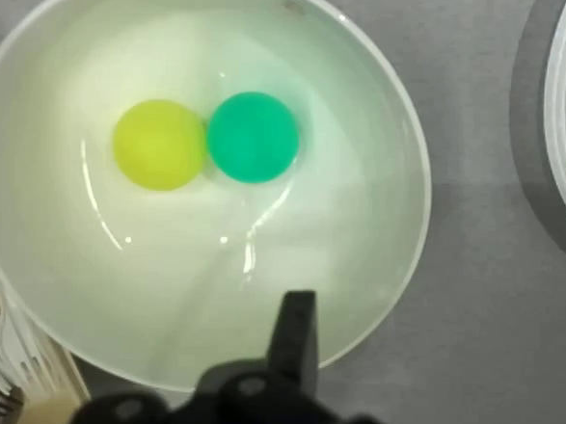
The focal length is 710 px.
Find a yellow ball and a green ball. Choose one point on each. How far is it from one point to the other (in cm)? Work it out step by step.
Yellow ball: at (160, 131), depth: about 30.3 cm
Green ball: at (251, 128), depth: about 29.5 cm
Difference across the image: about 4.0 cm
Depth difference = 30.3 - 29.5 = 0.8 cm
Distance = sqrt(difference across the image^2 + depth difference^2) = sqrt(4.0^2 + 0.8^2) = 4.1 cm
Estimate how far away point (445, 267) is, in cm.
36.4
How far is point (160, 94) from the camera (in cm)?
31.5
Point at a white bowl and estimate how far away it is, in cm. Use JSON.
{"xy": [148, 273], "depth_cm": 33.4}
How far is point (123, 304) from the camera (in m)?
0.32
